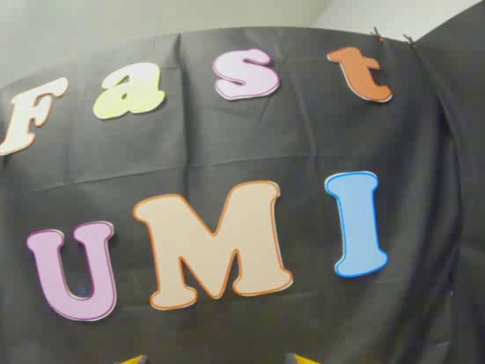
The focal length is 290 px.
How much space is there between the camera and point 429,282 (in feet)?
2.39

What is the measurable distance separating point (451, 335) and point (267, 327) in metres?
0.71

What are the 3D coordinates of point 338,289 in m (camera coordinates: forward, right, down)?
(0.700, 0.267, 0.320)

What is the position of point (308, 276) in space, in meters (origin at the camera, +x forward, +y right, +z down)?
(0.704, 0.177, 0.275)

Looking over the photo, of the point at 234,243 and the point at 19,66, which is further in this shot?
the point at 19,66

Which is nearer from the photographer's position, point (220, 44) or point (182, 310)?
point (182, 310)

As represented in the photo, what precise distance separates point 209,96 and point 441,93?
90.7 centimetres

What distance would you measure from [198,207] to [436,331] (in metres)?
0.92

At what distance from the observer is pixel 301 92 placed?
0.89 m

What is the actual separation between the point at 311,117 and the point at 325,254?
46.3 centimetres

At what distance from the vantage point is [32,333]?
0.59m

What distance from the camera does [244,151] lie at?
0.80 m

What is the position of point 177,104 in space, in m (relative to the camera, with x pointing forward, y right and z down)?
(0.846, -0.191, -0.280)

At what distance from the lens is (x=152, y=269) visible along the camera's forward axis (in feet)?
2.24

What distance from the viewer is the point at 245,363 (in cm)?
61.9

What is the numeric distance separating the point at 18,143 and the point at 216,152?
2.369 feet

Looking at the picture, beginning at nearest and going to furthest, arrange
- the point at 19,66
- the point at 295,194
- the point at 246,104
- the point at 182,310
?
the point at 182,310
the point at 295,194
the point at 246,104
the point at 19,66

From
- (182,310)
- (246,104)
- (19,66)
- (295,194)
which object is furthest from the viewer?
(19,66)

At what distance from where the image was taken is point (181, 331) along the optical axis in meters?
0.64

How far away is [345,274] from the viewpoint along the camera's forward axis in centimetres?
70.9

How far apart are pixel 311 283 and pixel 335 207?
244 mm

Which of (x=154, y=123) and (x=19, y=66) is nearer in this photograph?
(x=154, y=123)

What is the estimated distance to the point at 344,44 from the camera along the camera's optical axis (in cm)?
99.8
